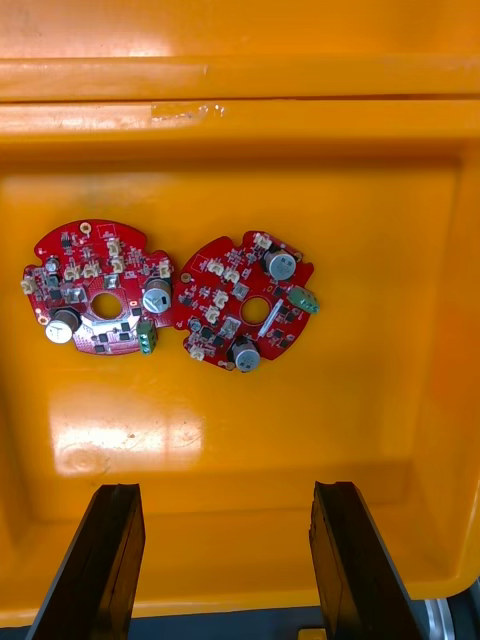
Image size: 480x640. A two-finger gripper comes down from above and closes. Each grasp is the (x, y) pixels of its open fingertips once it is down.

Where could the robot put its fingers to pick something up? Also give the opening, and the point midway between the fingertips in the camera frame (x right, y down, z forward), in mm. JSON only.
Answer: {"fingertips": [[169, 230], [170, 365]], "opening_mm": 89, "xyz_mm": [-38, -5, 247]}

